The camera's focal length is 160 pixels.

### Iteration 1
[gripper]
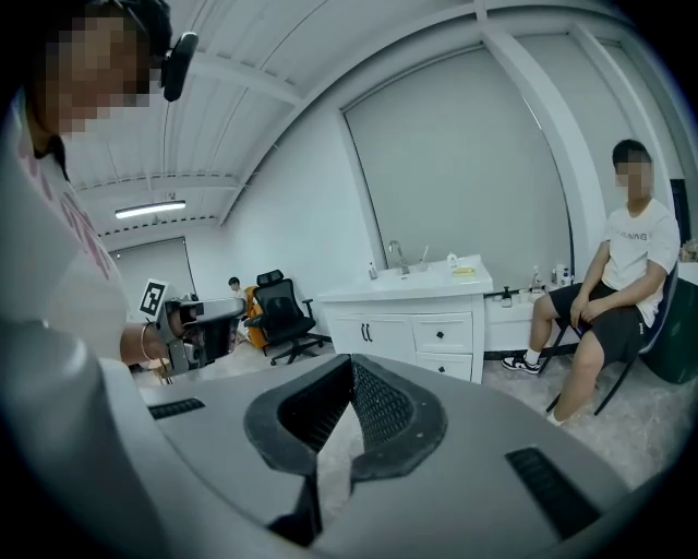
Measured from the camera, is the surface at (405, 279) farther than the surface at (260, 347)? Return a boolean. false

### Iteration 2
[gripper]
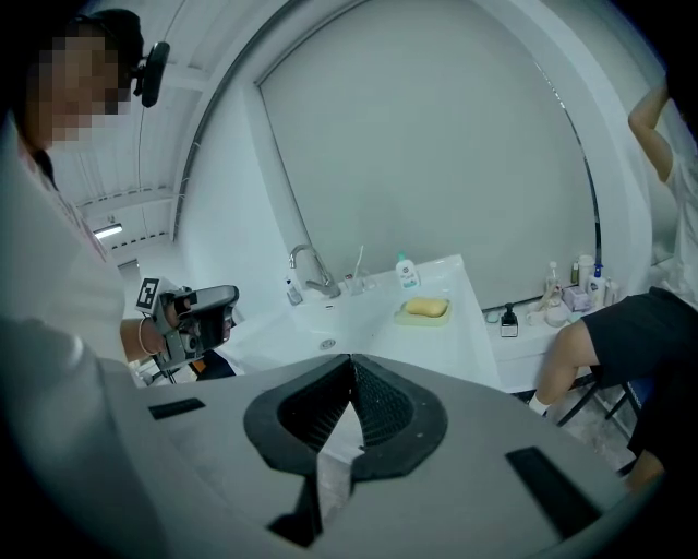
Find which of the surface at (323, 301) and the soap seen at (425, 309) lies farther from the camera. surface at (323, 301)
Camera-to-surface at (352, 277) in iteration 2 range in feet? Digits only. 2
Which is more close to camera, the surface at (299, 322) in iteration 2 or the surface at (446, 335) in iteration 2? surface at (446, 335) in iteration 2
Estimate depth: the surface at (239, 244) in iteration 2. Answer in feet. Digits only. 4
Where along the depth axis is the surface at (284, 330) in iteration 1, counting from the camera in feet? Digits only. 5
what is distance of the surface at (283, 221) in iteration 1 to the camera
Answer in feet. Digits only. 7
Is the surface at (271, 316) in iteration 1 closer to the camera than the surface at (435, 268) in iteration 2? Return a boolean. false
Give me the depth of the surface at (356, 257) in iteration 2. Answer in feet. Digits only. 3
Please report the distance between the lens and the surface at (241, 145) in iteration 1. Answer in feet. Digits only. 6
